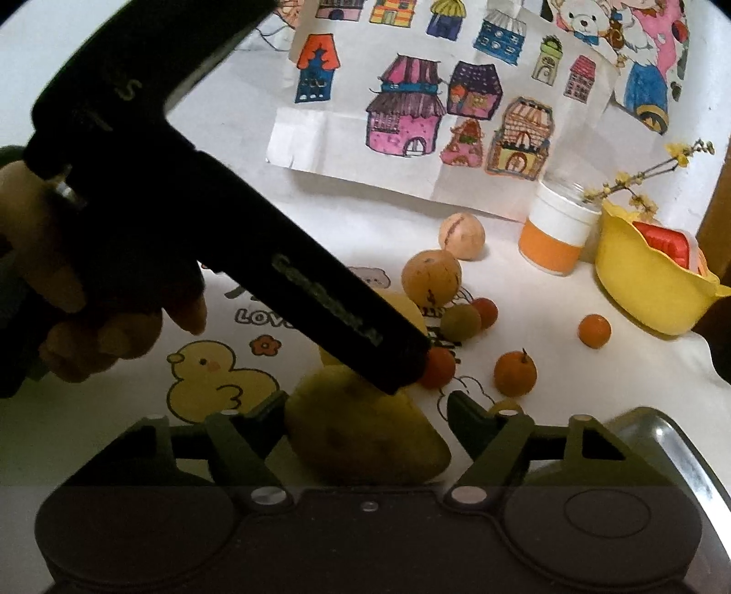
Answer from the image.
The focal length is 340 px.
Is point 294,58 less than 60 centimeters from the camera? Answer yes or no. Yes
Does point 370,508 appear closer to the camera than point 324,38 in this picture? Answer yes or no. Yes
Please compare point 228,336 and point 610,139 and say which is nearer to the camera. Point 228,336, it seems.
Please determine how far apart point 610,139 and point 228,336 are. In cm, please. About 47.6 centimeters, straight-line.
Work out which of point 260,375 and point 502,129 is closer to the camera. Point 260,375 is nearer.
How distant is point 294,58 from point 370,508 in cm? Around 36.8 centimeters.
